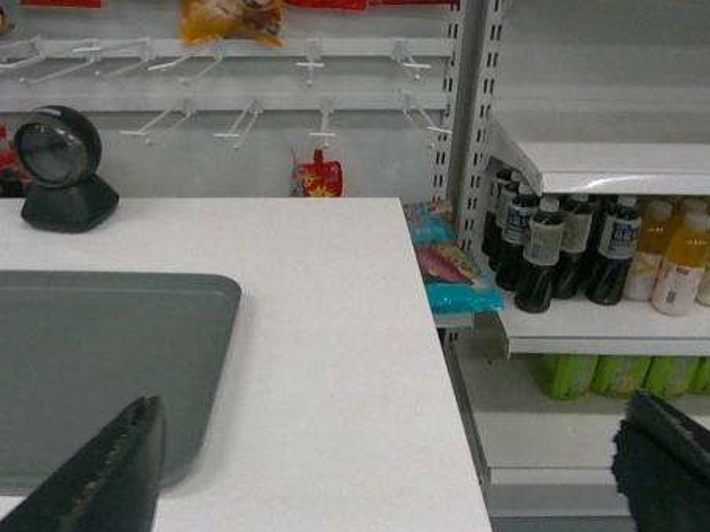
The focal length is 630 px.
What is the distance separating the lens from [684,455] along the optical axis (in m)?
0.086

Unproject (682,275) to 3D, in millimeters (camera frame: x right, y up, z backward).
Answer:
(545, -16, -1071)

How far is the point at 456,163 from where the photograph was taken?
1.272m

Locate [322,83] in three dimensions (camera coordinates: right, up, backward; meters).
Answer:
(-0.060, 0.336, -1.159)

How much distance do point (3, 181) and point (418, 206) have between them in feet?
2.437

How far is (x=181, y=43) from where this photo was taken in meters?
1.095

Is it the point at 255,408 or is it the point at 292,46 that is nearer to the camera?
the point at 255,408

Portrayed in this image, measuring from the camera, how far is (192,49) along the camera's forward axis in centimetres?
110.0

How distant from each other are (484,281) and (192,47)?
25.54 inches

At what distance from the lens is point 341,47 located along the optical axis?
1124 mm

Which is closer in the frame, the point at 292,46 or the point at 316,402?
the point at 316,402

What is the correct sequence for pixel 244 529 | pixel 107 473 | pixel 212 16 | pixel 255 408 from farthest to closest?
pixel 212 16, pixel 255 408, pixel 244 529, pixel 107 473

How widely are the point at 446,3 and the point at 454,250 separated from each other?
1.372 feet

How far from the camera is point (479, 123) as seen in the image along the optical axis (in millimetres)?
1213

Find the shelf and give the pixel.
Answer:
(660,168)

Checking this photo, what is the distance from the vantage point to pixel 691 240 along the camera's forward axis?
106.8 cm

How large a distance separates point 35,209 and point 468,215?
85.2 cm

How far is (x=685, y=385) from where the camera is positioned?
128.6 cm
